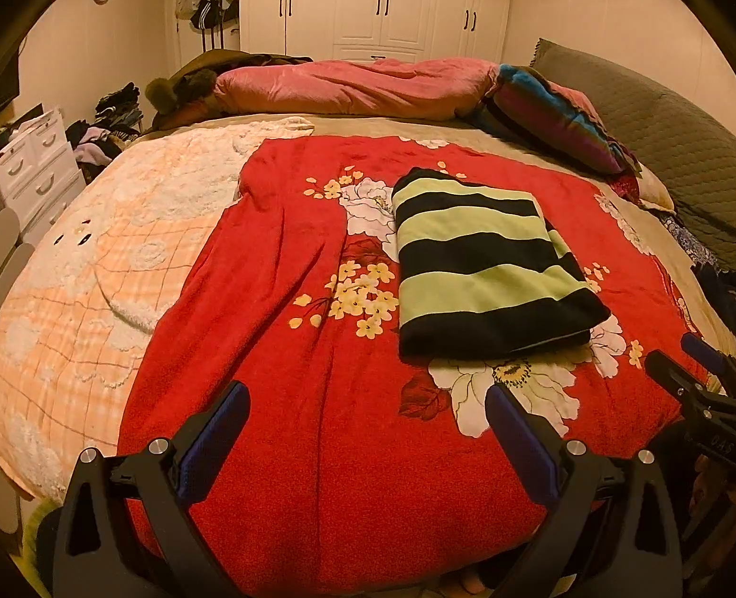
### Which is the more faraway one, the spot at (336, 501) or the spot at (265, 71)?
The spot at (265, 71)

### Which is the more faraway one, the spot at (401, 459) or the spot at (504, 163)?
The spot at (504, 163)

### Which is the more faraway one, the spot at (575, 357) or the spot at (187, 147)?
The spot at (187, 147)

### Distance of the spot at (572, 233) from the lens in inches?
16.4 inches

